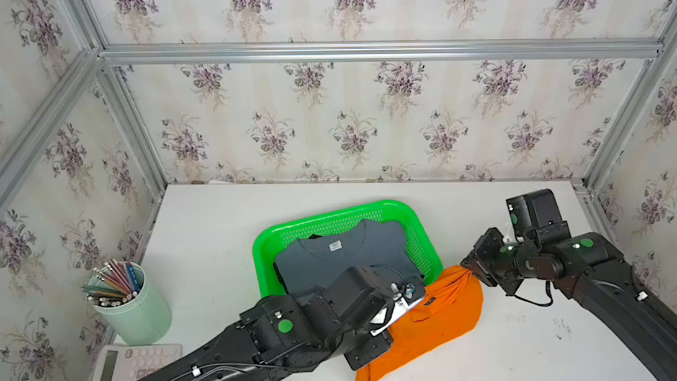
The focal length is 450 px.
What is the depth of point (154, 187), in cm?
123.5
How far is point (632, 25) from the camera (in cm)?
94.9
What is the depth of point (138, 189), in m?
1.17
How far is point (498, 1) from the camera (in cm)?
91.9
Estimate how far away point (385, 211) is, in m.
1.06
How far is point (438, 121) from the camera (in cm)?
113.9
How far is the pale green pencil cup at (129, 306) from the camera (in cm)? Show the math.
Actual size ≈ 9.9 cm
Edge pixels: (105, 319), (153, 292)
Apparent size = √((153 − 105)² + (319 − 292)²) = 55 px
Distance = focal length × actual size / apparent size = 450 × 9.9 / 55 = 81.0 cm
